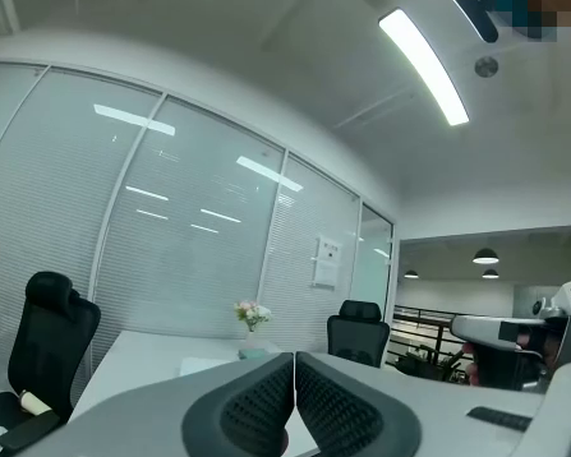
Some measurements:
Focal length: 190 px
1. Estimate the distance from the camera to the surface at (304, 79). In cm, please.
221 centimetres
2. How much distance separates the camera from the surface at (216, 133)? In cm, please.
150 centimetres
3. Order the surface at (463, 333) and the surface at (147, 180) by distance to the camera: which is closest?
the surface at (463, 333)
4. Say the depth of the surface at (431, 184). In cm, please.
285 centimetres
5. closer one? the surface at (185, 404) / the surface at (187, 263)
the surface at (185, 404)
6. distance from the surface at (187, 263) to the surface at (185, 404)? In cm, please.
136 centimetres
